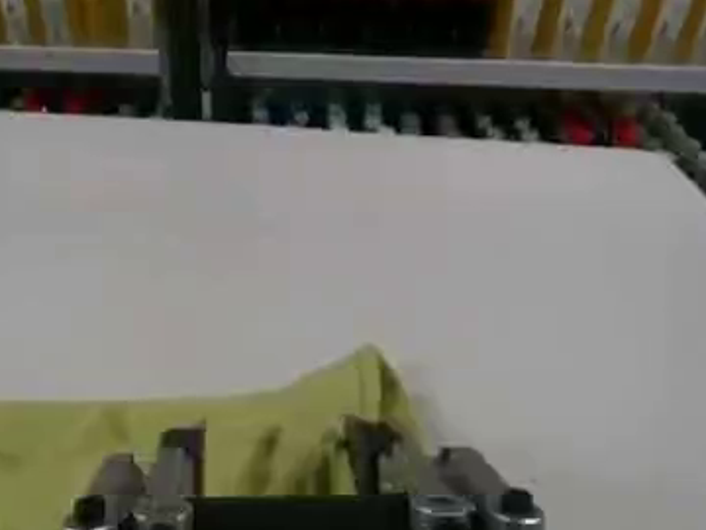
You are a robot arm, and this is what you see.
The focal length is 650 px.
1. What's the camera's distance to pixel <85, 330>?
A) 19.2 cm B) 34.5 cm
B)
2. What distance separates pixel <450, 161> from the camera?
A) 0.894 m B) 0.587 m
B)
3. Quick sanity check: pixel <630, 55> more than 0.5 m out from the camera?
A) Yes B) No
A)
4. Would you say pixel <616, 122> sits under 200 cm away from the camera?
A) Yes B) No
A)
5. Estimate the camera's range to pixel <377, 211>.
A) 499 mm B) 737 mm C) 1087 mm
A)
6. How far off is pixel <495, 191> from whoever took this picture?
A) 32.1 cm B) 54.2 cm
B)
